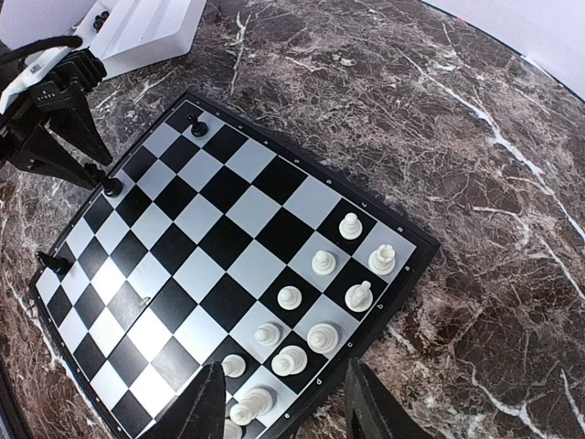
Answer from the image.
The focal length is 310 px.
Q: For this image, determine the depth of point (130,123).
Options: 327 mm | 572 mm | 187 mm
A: 327 mm
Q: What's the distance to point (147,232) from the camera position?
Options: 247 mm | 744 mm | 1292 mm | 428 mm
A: 247 mm
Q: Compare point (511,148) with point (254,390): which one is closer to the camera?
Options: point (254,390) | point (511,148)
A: point (254,390)
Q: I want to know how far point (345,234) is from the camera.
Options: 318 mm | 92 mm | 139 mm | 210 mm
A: 210 mm
